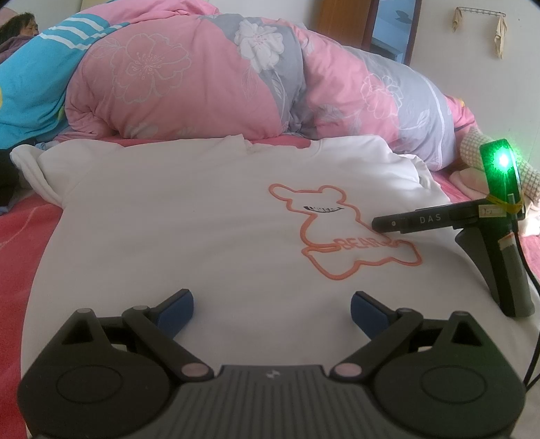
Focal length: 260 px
How much depth separates the spot at pixel (150, 85) from the spot at pixel (183, 127)?
(1) 6 cm (2) 12 cm
Answer:
(1) 6 cm
How much depth separates the spot at pixel (76, 305) from the spot at pixel (168, 218)?
(1) 5 cm (2) 9 cm
Answer:
(2) 9 cm
How much depth separates the spot at pixel (417, 65) from the spot at pixel (364, 43)?
(1) 32 cm (2) 59 cm
Answer:
(2) 59 cm
What's the depth to the spot at pixel (412, 301)?
(1) 7 cm (2) 11 cm (3) 17 cm
Answer:
(3) 17 cm
